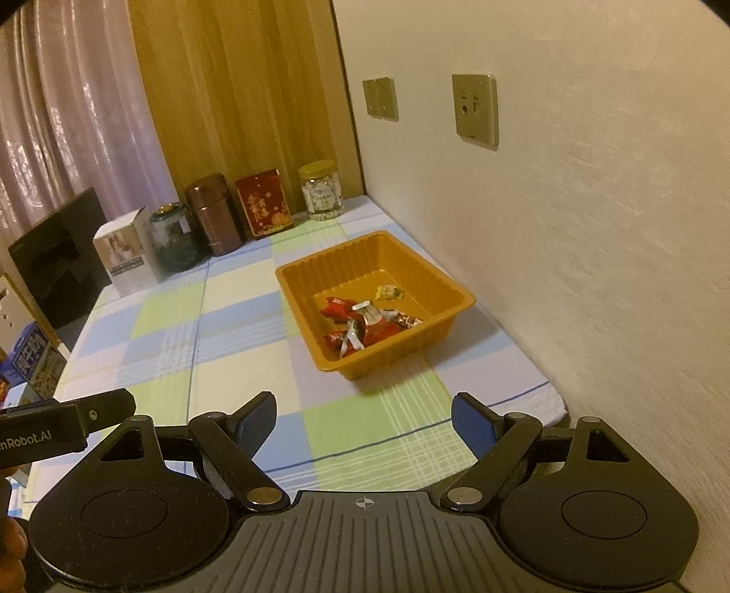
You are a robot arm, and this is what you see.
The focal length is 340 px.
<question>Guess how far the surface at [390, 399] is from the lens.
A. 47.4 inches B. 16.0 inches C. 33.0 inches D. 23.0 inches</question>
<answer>B. 16.0 inches</answer>
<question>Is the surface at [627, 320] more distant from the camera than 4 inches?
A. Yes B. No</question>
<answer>A. Yes</answer>
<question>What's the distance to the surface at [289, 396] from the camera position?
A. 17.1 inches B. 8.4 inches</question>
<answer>A. 17.1 inches</answer>
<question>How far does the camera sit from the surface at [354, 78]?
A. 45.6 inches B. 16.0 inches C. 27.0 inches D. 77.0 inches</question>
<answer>C. 27.0 inches</answer>
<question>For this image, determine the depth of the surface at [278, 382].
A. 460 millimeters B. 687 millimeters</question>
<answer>A. 460 millimeters</answer>
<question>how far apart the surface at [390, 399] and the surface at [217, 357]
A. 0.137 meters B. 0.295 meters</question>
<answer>B. 0.295 meters</answer>
